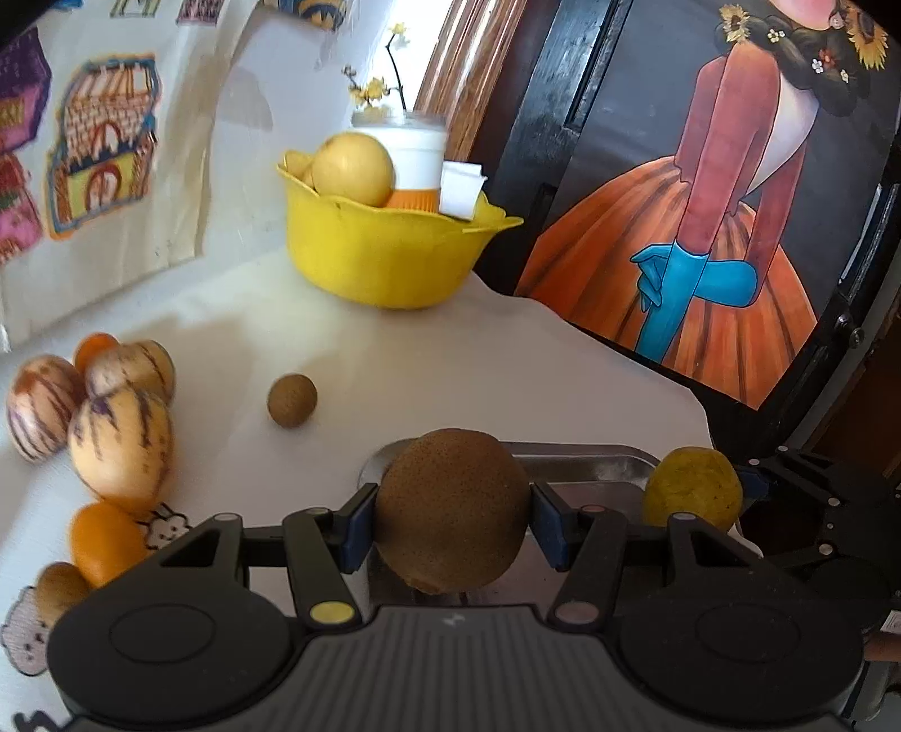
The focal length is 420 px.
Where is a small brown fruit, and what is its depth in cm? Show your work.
Location: (291, 401)
Endpoints: (273, 382), (309, 418)
Span in the image = √((309 - 273)² + (418 - 382)²) = 51 px
Actual span ≈ 2.7 cm
Depth = focal length × actual span / span in the image = 420 × 2.7 / 51 = 22.2 cm
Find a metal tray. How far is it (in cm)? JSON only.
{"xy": [592, 459], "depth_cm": 24.7}
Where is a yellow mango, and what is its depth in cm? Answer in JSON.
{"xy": [693, 487], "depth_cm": 17.1}
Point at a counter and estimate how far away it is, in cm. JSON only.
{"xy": [451, 366], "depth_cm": 30.9}
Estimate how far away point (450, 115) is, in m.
0.367
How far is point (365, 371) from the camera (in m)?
0.271
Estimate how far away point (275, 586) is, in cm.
14.1
